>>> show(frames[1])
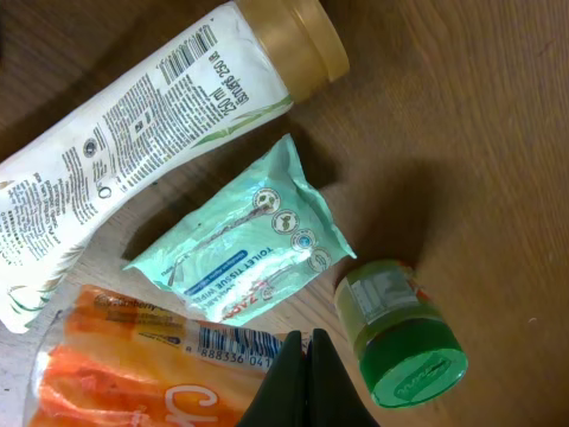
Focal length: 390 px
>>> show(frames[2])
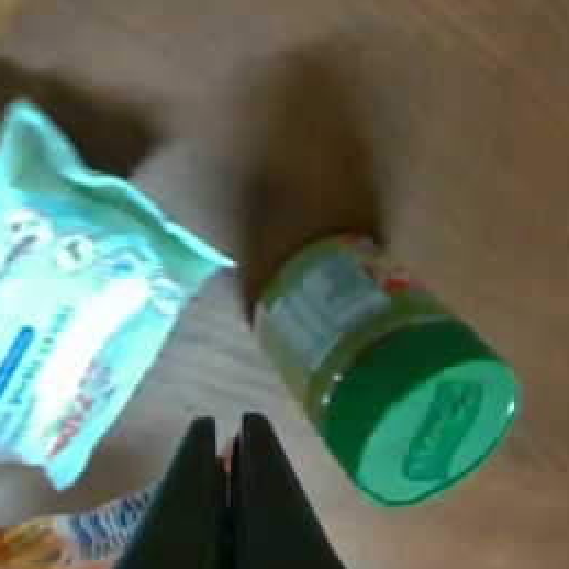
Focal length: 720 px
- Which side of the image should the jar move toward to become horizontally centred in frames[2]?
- left
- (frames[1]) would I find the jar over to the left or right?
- right
